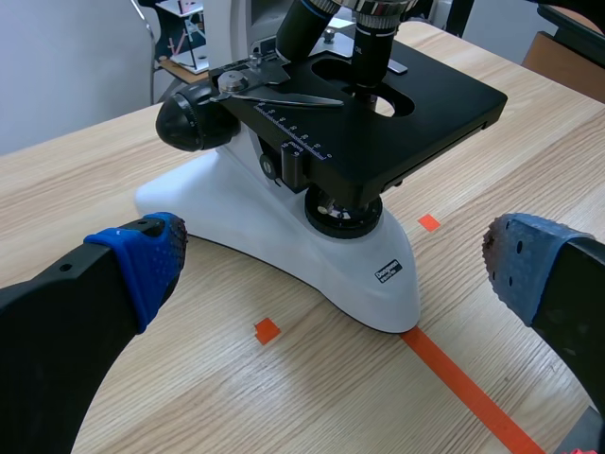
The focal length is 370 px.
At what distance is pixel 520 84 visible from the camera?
62.6 cm

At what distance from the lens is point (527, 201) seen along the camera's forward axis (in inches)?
17.45

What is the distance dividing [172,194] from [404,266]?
234 mm

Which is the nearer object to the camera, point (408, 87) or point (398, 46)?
point (408, 87)

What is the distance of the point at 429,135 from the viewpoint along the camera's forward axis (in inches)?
8.09

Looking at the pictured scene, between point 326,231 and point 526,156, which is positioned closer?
point 326,231

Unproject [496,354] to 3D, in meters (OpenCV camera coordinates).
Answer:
(0.165, 0.105, 0.319)

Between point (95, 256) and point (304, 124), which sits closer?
point (95, 256)

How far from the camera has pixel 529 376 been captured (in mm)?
308

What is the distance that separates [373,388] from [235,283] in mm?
155

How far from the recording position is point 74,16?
115.1cm

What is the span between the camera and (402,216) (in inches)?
16.52

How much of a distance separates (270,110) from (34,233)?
0.323 meters

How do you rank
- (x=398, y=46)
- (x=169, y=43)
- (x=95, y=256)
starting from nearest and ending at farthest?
(x=95, y=256) → (x=398, y=46) → (x=169, y=43)

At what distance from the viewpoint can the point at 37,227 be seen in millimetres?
392

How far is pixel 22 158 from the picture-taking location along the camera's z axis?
1.514 feet

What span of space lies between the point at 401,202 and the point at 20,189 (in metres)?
0.443

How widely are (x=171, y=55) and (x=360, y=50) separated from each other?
3.989 feet

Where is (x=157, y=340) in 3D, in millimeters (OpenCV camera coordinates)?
(-127, 92, 317)

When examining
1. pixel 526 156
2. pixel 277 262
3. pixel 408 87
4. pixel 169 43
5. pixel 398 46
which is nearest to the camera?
pixel 408 87

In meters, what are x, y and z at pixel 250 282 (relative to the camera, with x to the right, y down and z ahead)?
(-0.053, 0.047, 0.357)

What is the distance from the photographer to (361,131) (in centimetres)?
20.5

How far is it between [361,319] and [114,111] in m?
1.421
